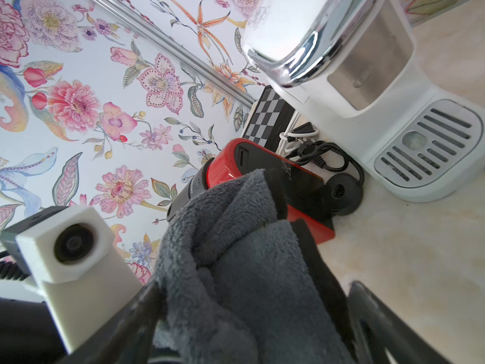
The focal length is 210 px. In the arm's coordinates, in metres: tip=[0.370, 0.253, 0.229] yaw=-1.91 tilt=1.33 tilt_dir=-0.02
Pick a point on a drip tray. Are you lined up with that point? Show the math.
Drip tray: pixel (443, 134)
Going straight down, the gripper lands at: (435, 336)
Offset right in the image ~ 0.097 m
Offset up in the image ~ 0.164 m
Image right, in the arm's axes = (cos(yaw), sin(yaw)) = (cos(-1.91), sin(-1.91)) = (-0.333, -0.943)
Image up, in the arm's axes = (-sin(yaw), cos(yaw)) = (0.943, -0.333)
Move = offset right * image right + offset up * image up = 0.097 * (-0.333, -0.943) + 0.164 * (0.943, -0.333) = (0.122, -0.146) m
Target = tip + move = (0.370, 0.253) + (0.122, -0.146) = (0.492, 0.107) m
Distance to move = sqrt(0.122**2 + (-0.146)**2) = 0.190 m
Lined up (within 0.02 m)? 0.190 >= 0.02, so no
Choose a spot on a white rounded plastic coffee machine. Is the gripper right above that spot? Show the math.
White rounded plastic coffee machine: pixel (332, 50)
Going straight down, the gripper lands at: (435, 336)
Offset right in the image ~ 0.073 m (as if seen from straight overhead; perspective puts the point's pixel left of the landing spot)
Offset up in the image ~ 0.104 m
Image right, in the arm's axes = (cos(yaw), sin(yaw)) = (cos(-1.91), sin(-1.91)) = (-0.333, -0.943)
Image up, in the arm's axes = (-sin(yaw), cos(yaw)) = (0.943, -0.333)
Move = offset right * image right + offset up * image up = 0.073 * (-0.333, -0.943) + 0.104 * (0.943, -0.333) = (0.074, -0.103) m
Target = tip + move = (0.370, 0.253) + (0.074, -0.103) = (0.444, 0.150) m
Distance to move = sqrt(0.074**2 + (-0.103)**2) = 0.127 m
Lined up (within 0.02 m)? 0.127 >= 0.02, so no
